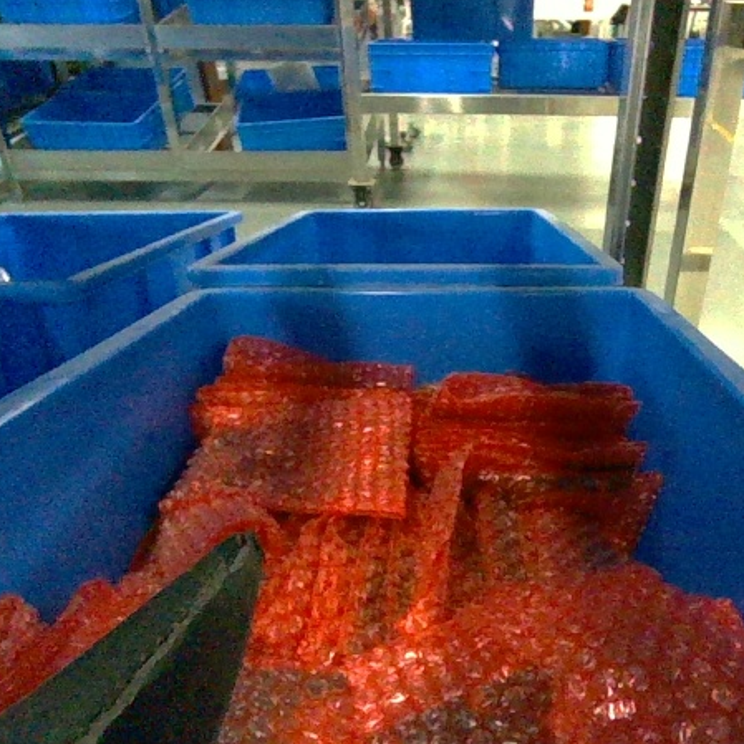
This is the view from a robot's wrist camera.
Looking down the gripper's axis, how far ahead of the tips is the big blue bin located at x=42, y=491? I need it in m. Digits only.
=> 0.16
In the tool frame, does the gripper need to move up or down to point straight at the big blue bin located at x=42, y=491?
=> down
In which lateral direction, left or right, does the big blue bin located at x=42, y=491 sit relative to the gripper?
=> left
